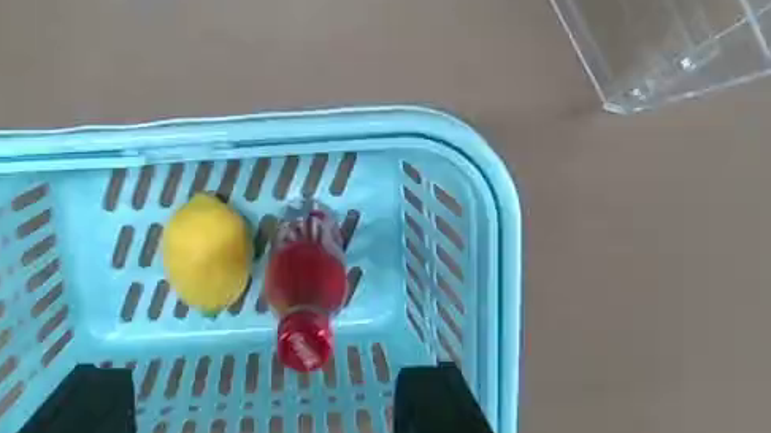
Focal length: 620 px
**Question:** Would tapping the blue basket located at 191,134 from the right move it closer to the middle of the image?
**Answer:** no

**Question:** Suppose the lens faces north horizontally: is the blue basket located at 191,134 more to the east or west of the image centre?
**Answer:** west

